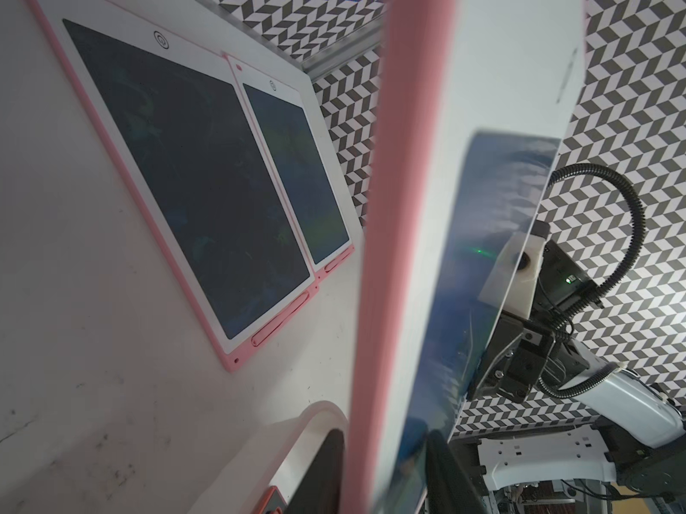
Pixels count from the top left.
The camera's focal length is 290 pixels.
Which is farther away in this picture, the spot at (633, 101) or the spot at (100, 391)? spot at (633, 101)
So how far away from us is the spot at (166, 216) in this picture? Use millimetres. 255
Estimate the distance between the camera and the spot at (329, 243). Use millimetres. 550
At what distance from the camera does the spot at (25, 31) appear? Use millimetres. 207
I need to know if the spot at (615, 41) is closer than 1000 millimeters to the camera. Yes
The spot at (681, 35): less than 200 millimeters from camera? No
